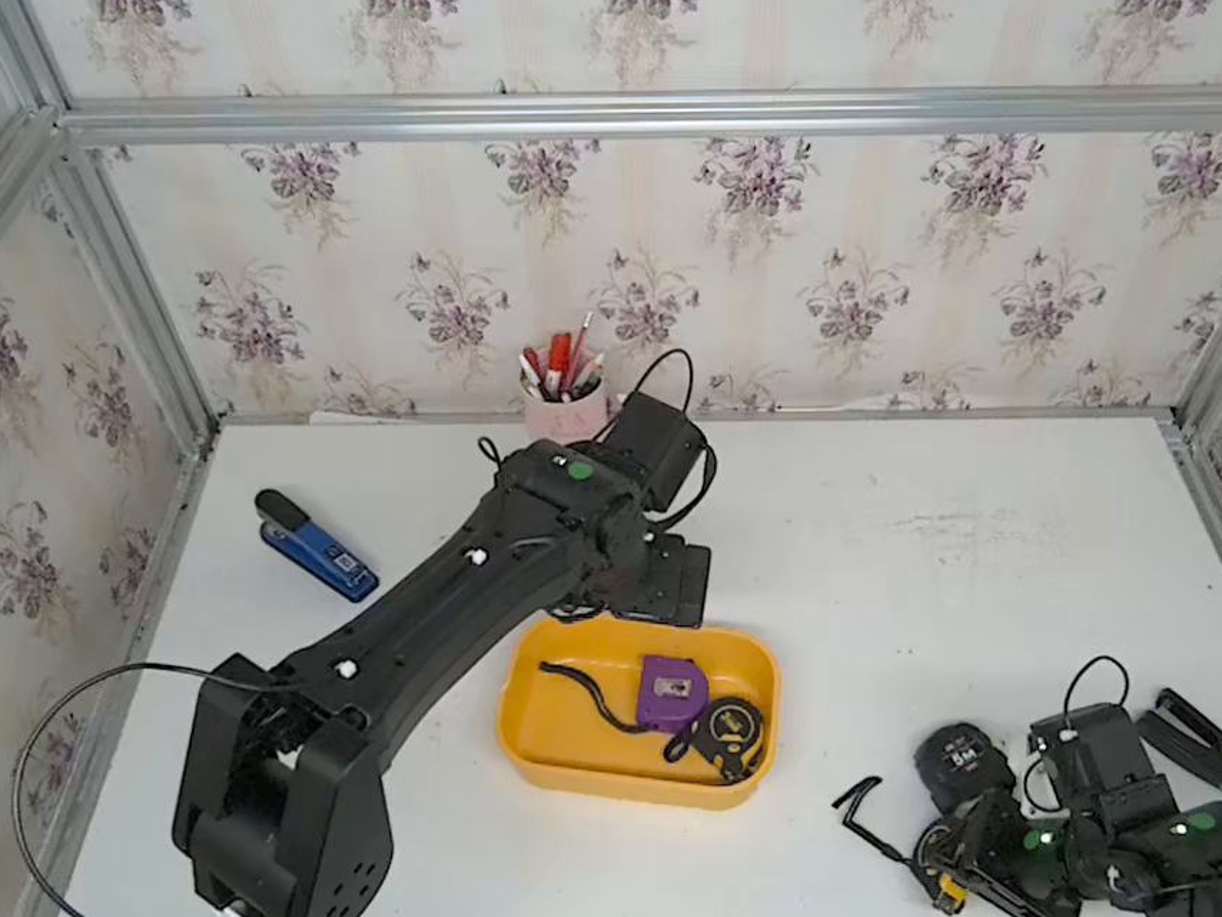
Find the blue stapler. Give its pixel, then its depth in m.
(294, 535), 1.077 m
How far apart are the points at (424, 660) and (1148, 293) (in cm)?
96.9
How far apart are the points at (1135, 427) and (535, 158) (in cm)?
76.7
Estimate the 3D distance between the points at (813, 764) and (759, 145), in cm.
59.7
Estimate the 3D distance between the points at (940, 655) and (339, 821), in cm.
70.4
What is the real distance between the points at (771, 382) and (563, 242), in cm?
30.4
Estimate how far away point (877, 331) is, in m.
1.198
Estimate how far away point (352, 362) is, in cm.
120.8
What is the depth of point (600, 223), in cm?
108.3
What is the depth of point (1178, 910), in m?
0.600
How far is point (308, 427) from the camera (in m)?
1.247
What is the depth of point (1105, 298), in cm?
116.2
